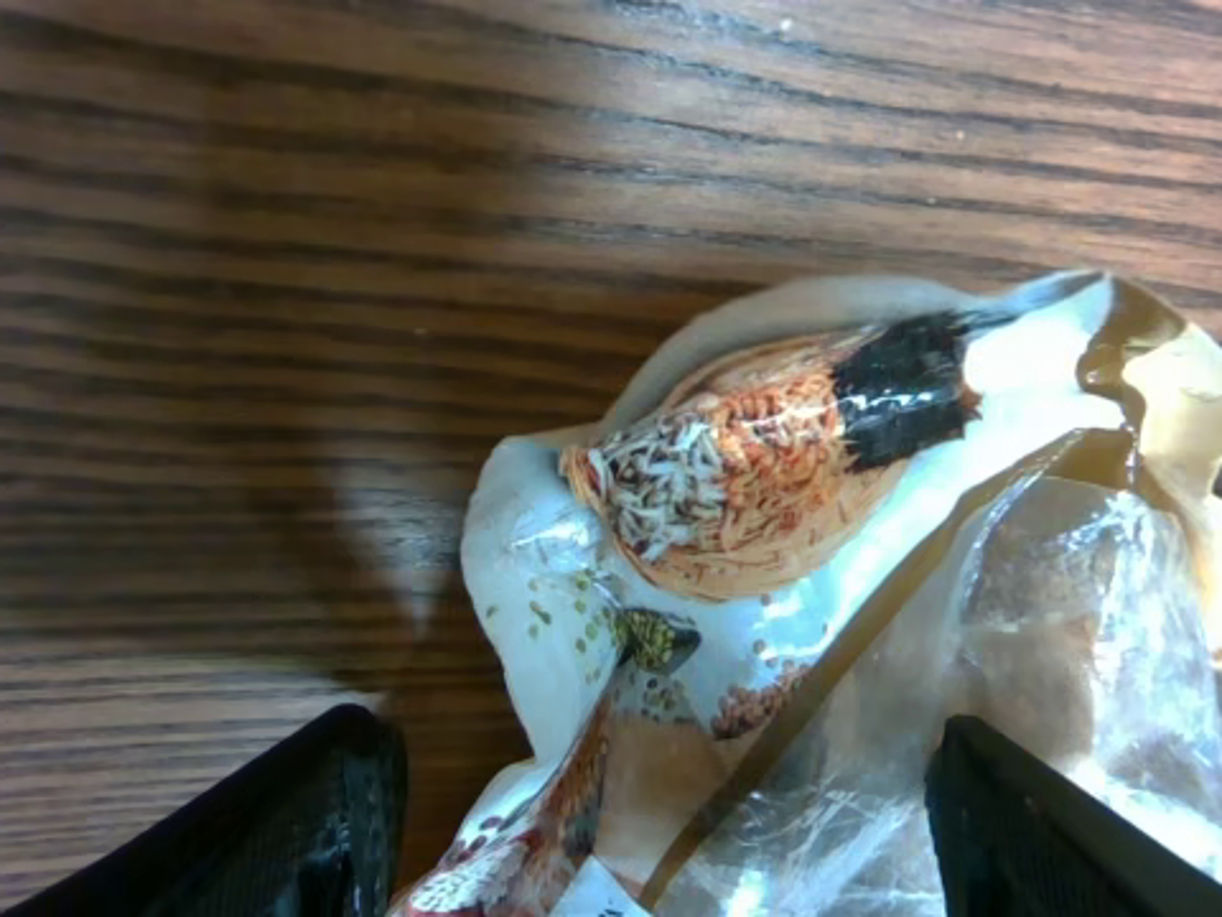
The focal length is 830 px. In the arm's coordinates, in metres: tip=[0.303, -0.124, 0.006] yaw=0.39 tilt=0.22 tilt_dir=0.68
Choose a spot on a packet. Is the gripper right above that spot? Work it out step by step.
Packet: pixel (879, 531)
Going straight down, the gripper lands at: (652, 753)
Error right in the picture: about 0.024 m
Error up in the picture: about 0.028 m
Picture right, in the arm's axes = (cos(yaw), sin(yaw)) = (cos(0.39), sin(0.39)) = (0.925, 0.380)
Picture up, in the arm's axes = (-sin(yaw), cos(yaw)) = (-0.380, 0.925)
Move = error right * picture right + error up * picture up = 0.024 * (0.925, 0.380) + 0.028 * (-0.380, 0.925) = (0.012, 0.035) m
New position = tip + move = (0.303, -0.124) + (0.012, 0.035) = (0.315, -0.089) m
Distance to move = sqrt(0.012^2 + 0.035^2) = 0.037 m
Lined up (within 0.02 m)? 0.037 >= 0.02, so no
